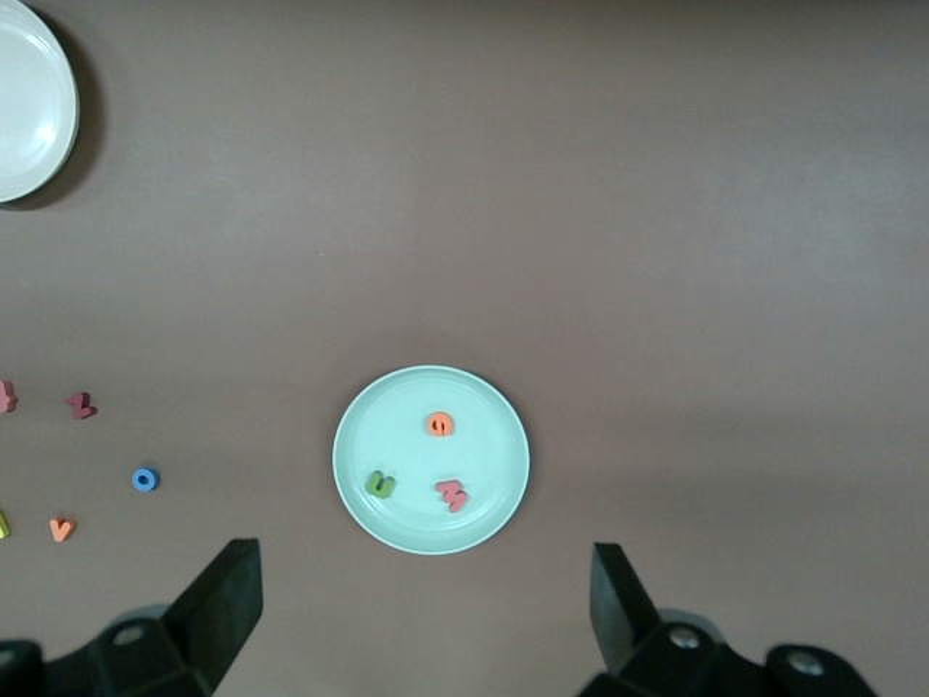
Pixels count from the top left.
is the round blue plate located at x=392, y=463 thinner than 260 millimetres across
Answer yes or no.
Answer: Yes
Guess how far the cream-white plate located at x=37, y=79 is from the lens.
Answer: 547 millimetres
